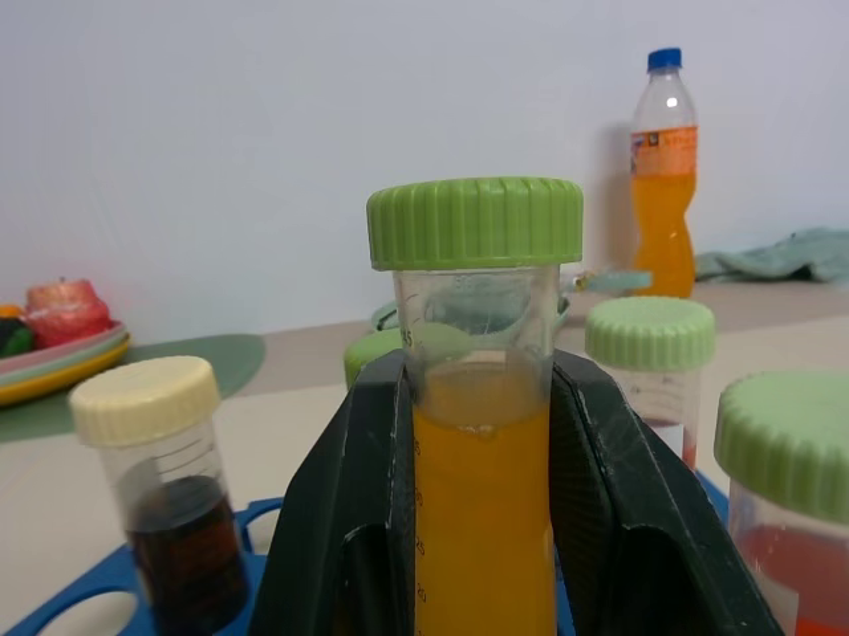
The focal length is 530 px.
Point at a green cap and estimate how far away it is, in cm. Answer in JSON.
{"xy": [499, 221], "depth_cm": 7.2}
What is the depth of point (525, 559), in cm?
8.5
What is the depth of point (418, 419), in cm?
8.6
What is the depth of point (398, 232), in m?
0.077
